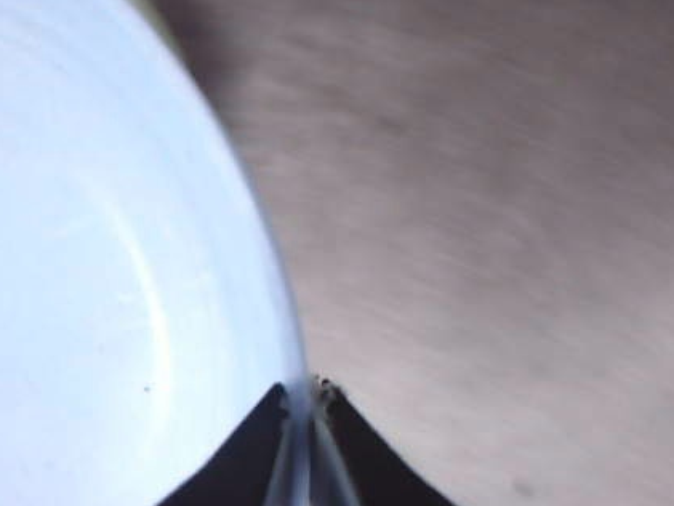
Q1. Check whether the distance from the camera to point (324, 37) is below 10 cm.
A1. no

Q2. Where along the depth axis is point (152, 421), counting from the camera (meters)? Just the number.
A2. 0.176

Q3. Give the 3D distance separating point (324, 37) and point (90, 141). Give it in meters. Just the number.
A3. 0.190

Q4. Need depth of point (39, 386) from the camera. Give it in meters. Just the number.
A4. 0.183

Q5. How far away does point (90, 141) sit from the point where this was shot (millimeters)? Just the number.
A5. 167

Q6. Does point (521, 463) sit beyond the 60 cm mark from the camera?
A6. no

